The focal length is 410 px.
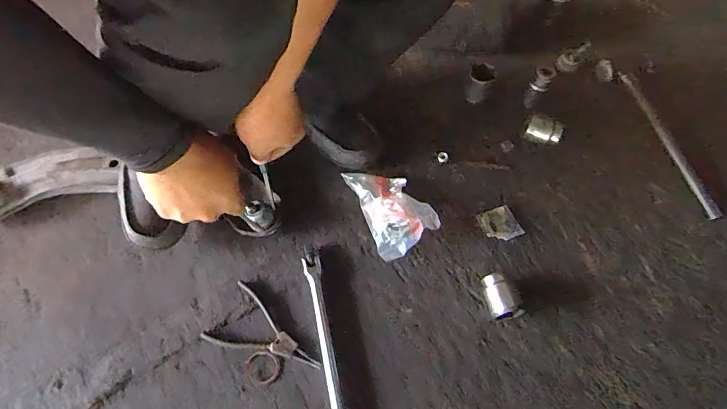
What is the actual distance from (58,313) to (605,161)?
94.3 cm

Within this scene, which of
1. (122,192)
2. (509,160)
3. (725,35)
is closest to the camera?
(122,192)

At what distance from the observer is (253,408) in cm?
54.9

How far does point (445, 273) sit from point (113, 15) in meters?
0.520

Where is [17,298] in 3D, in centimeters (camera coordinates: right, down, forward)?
(-52.2, 14.2, 61.8)

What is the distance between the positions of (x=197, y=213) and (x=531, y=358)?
0.479m

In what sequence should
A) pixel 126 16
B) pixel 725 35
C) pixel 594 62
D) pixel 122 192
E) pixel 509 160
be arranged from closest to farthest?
pixel 126 16 → pixel 122 192 → pixel 509 160 → pixel 594 62 → pixel 725 35

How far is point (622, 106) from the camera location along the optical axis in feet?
2.584

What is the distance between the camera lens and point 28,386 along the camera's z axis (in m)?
0.561

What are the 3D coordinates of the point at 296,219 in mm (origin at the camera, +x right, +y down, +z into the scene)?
(-111, 25, 681)

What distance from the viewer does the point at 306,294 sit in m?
0.613

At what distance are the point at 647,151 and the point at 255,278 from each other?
724 mm

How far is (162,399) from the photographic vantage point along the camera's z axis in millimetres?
552

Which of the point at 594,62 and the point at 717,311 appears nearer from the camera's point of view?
the point at 717,311

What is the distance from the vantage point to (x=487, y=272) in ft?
2.061

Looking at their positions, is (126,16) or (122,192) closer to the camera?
(126,16)

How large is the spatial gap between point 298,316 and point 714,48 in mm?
1123

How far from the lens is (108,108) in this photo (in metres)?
0.323

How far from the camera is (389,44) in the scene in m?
0.467

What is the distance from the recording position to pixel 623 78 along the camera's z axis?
79.0cm

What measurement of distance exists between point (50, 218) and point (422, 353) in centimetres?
63.6

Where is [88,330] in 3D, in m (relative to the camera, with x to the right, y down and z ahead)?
(-0.400, 0.184, 0.596)
